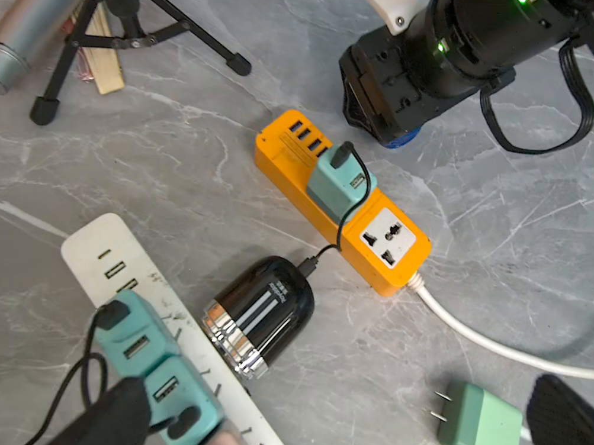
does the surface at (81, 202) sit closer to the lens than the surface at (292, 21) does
Yes.
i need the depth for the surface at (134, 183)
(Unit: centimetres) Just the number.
33.0
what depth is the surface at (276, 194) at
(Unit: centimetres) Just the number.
33.9
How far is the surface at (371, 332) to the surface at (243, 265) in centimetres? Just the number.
10.8
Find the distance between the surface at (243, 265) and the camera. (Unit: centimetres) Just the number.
31.7
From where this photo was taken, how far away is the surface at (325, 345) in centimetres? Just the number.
30.4
